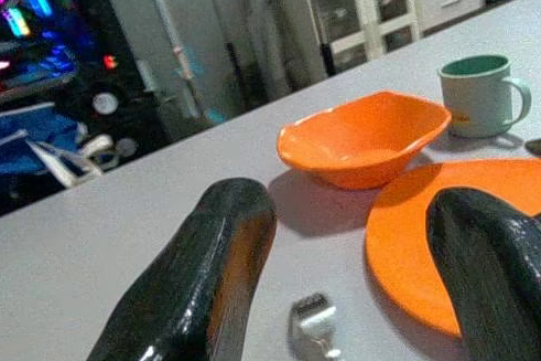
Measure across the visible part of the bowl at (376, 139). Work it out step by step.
True size ~ 17.3 cm
Endpoints: (293, 167), (450, 115)
Size in pixels = sqrt((450 - 293)**2 + (167 - 115)**2) = 165 px
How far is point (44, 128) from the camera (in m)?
0.817
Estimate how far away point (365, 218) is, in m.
0.434
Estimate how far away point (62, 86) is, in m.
0.952
